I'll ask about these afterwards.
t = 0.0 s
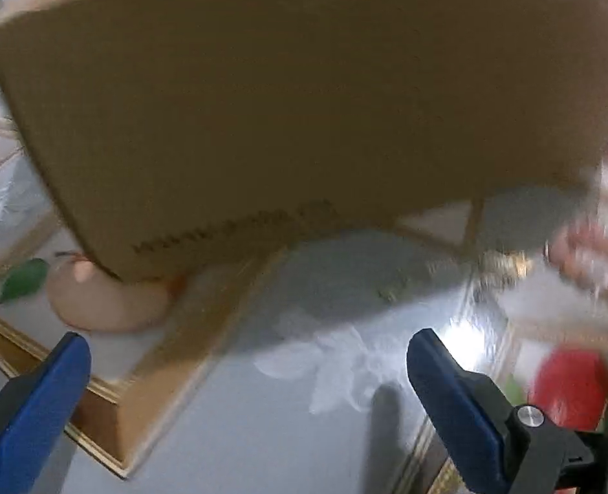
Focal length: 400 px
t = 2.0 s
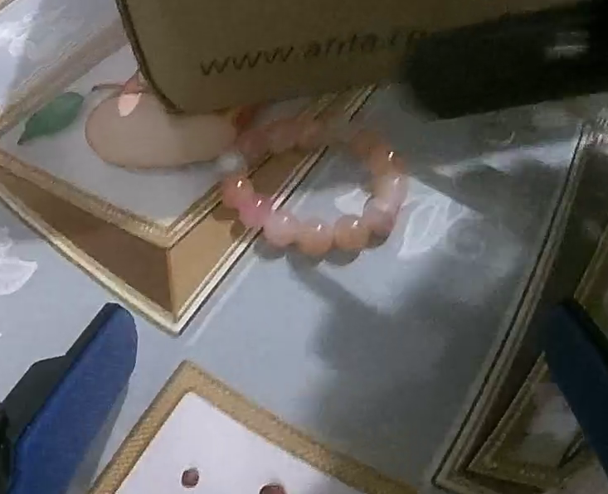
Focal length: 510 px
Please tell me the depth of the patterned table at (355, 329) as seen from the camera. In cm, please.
approximately 13.1 cm
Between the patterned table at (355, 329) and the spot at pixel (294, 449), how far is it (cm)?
approximately 3.5 cm
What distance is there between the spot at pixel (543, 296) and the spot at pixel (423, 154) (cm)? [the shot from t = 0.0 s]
approximately 8.0 cm
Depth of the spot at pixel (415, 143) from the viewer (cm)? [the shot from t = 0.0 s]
approximately 14.0 cm
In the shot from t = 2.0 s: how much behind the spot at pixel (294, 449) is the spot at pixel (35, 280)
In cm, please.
approximately 2.6 cm
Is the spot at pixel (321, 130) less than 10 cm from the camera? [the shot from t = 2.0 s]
no
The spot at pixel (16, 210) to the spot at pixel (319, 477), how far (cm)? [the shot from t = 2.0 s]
approximately 12.9 cm
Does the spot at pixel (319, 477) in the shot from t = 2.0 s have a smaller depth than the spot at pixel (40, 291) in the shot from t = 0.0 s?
yes
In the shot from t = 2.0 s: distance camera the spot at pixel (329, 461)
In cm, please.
approximately 11.6 cm
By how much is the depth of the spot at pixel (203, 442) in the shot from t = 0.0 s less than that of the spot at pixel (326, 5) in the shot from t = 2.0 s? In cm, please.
2.7 cm
